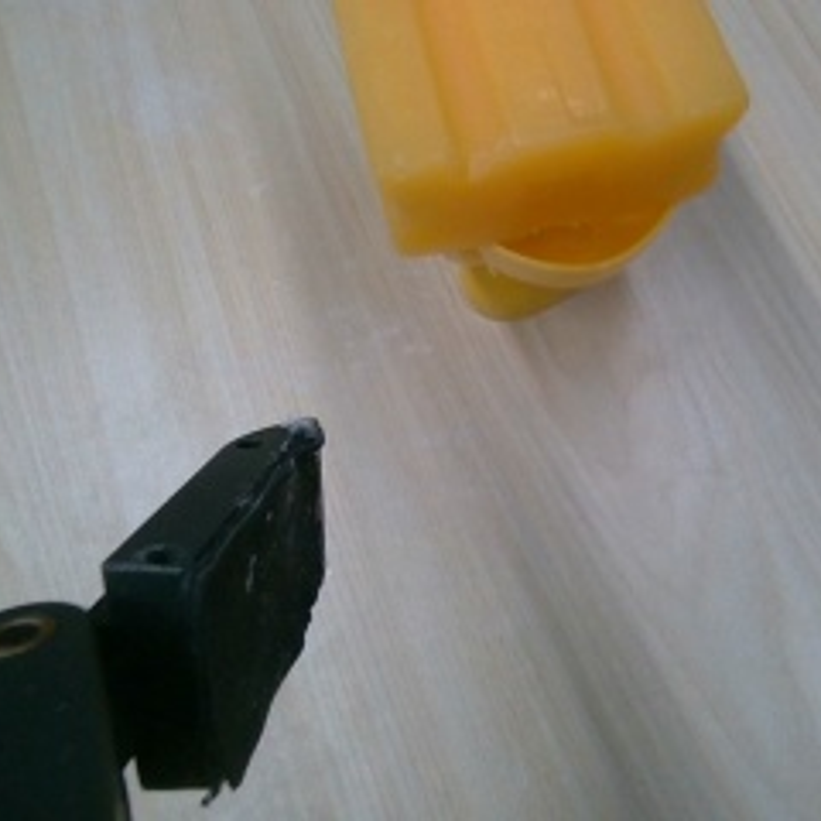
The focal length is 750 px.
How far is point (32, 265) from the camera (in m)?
0.225
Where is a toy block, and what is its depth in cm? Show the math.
Position in the image: (545, 118)
Opposite edges: (371, 160), (720, 160)
Apparent span = 720 − 371 = 349 px
True span ≈ 6.8 cm
Depth = focal length × true span / apparent span = 750 × 6.8 / 349 = 14.6 cm
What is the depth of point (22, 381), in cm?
21.2
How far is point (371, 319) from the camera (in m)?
0.217
